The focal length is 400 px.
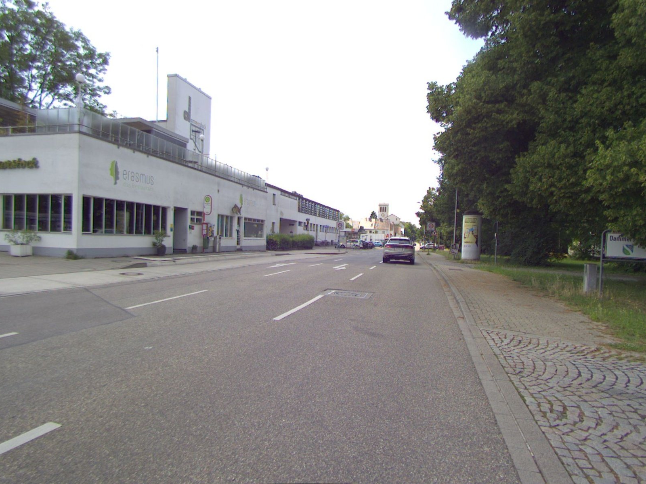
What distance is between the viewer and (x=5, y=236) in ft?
54.6

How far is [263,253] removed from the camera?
2756cm

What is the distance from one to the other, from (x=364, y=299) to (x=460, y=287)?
322 centimetres

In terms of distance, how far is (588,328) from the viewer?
6.74m

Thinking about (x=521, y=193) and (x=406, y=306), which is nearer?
(x=406, y=306)

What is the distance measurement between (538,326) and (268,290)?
552 cm

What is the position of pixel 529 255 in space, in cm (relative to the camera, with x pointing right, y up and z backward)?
(1410, -93, -2759)

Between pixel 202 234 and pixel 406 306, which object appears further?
pixel 202 234

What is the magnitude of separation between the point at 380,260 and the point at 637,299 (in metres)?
14.1

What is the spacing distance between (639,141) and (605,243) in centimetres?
275

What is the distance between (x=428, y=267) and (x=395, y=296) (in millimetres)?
9974

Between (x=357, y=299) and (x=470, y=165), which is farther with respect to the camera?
(x=470, y=165)

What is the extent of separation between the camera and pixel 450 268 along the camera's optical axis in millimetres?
17186

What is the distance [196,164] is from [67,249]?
10.7 m

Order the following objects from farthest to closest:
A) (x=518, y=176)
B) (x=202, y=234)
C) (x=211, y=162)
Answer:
(x=211, y=162)
(x=202, y=234)
(x=518, y=176)

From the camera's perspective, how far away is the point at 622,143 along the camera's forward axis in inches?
359

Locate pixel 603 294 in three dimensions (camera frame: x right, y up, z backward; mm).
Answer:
(6521, -1175, -9450)

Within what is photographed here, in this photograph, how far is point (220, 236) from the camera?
90.4ft

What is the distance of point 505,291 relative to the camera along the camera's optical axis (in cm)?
1041

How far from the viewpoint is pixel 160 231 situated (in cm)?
2025

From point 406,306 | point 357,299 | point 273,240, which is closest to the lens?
point 406,306

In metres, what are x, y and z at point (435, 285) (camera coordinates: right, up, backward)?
(3.26, -1.23, -11.69)

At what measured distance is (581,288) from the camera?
33.8ft
